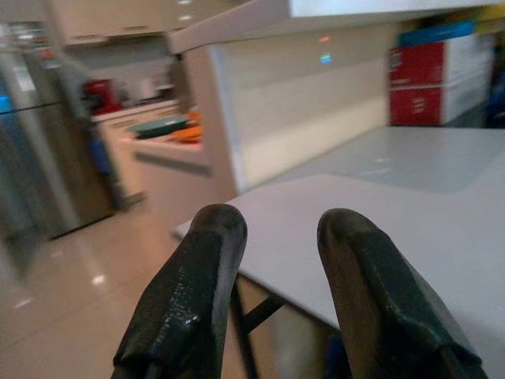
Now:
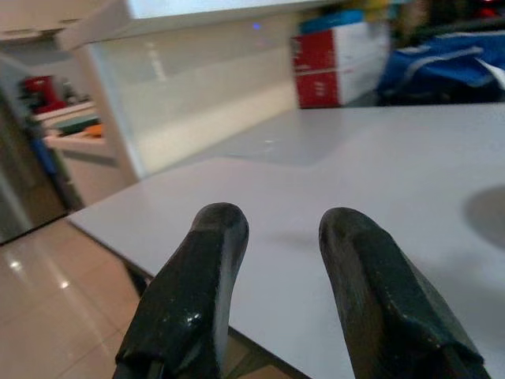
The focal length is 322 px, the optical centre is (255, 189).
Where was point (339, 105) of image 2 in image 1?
[441, 124]
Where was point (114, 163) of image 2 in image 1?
[207, 171]
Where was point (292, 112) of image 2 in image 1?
[383, 129]
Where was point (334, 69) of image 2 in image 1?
[440, 85]
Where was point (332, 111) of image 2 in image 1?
[438, 131]
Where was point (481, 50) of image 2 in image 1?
out of view
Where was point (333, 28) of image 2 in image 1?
[444, 41]
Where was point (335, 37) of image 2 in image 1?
[445, 50]
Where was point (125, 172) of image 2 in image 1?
[221, 183]
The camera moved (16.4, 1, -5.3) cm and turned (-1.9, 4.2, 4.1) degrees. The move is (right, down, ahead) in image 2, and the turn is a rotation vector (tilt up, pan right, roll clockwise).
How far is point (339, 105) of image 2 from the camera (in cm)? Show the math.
Match in image 1: (441, 124)
Lens distortion: small
With the camera's turn undone = (441, 124) rotated by (1.9, -4.2, -4.1) degrees = (407, 104)
Disparity in x = 407 - 339 = 68 px
Pixels from centre = 407 - 255 = 152 px
Depth = (focal length * move right - pixels from centre * move ahead) / disparity = (322 * 16.4 - 152 * (-5.3)) / 68 = (5280.8 - (-805.6)) / 68 = 6086.4 / 68 = 89.5 cm
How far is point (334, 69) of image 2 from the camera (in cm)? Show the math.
Match in image 1: (440, 85)
Lens distortion: small
With the camera's turn undone = (440, 85) rotated by (1.9, -4.2, -4.1) degrees = (404, 65)
Disparity in x = 404 - 334 = 70 px
Pixels from centre = 404 - 255 = 149 px
Depth = (focal length * move right - pixels from centre * move ahead) / disparity = (322 * 16.4 - 149 * (-5.3)) / 70 = (5280.8 - (-789.7)) / 70 = 6070.5 / 70 = 86.7 cm
